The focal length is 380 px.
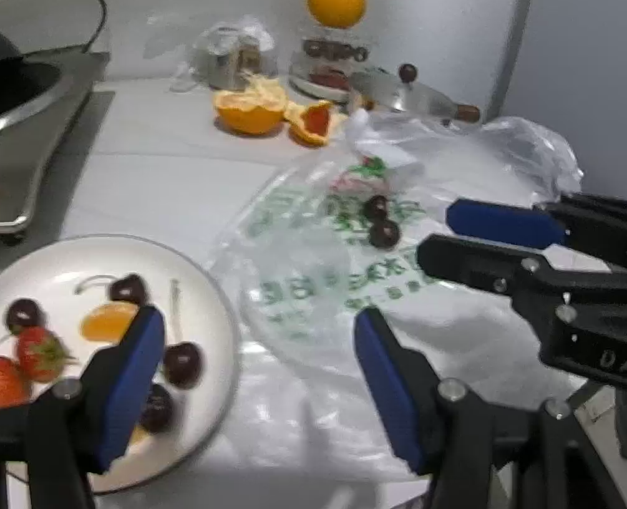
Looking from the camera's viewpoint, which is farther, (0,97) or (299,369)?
(0,97)

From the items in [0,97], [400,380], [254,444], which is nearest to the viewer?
[400,380]

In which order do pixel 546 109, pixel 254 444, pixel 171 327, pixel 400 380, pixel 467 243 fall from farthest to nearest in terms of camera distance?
pixel 546 109, pixel 171 327, pixel 254 444, pixel 467 243, pixel 400 380

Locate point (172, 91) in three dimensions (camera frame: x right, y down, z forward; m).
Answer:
(-0.226, -0.266, 0.553)

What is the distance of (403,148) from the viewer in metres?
0.345

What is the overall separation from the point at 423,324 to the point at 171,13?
61.7 centimetres

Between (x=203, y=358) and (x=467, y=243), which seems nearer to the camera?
(x=467, y=243)

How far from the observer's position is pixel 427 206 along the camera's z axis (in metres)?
0.388

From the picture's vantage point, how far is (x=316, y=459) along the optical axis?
20.0cm

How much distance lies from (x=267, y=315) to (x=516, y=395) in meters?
0.204

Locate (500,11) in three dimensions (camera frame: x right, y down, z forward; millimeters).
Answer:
(506, -592, 748)

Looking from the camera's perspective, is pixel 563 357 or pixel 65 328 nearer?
pixel 563 357

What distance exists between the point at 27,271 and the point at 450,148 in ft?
1.218

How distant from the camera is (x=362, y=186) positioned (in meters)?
0.343

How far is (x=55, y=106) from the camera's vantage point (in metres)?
0.294

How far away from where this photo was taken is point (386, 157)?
0.332 meters

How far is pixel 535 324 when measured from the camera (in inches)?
4.43

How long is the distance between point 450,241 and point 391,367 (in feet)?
0.238

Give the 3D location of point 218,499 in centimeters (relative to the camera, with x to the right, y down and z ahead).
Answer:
(-4.5, 13.4, 17.2)

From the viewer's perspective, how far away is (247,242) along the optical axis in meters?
0.286

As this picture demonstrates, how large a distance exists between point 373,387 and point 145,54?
0.677 metres

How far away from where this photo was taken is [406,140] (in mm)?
333

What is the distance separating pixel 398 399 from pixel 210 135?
0.444m
